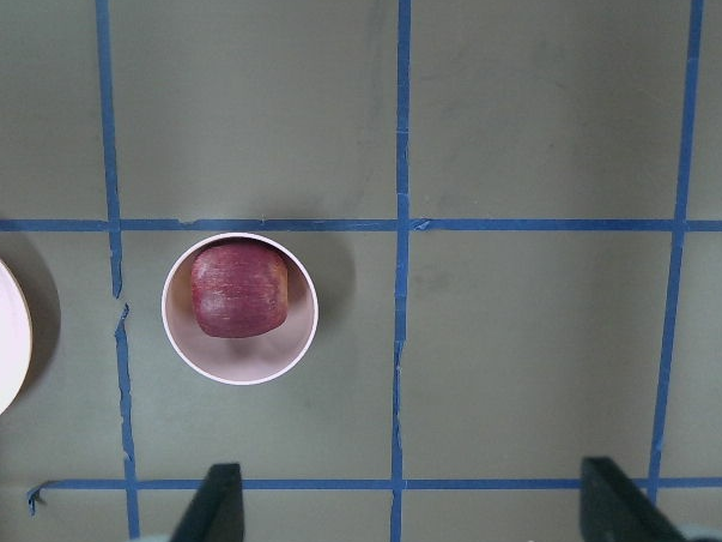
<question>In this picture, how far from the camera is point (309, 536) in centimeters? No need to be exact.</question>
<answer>That's 51 centimeters.</answer>
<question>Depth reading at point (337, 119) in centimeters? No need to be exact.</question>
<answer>Depth: 45 centimeters.</answer>
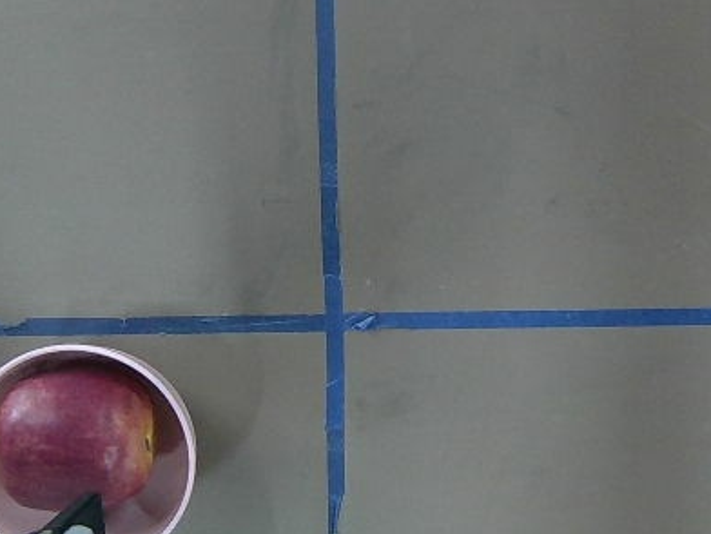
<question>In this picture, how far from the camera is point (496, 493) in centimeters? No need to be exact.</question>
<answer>That's 47 centimeters.</answer>
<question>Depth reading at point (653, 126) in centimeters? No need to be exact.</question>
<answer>Depth: 45 centimeters.</answer>
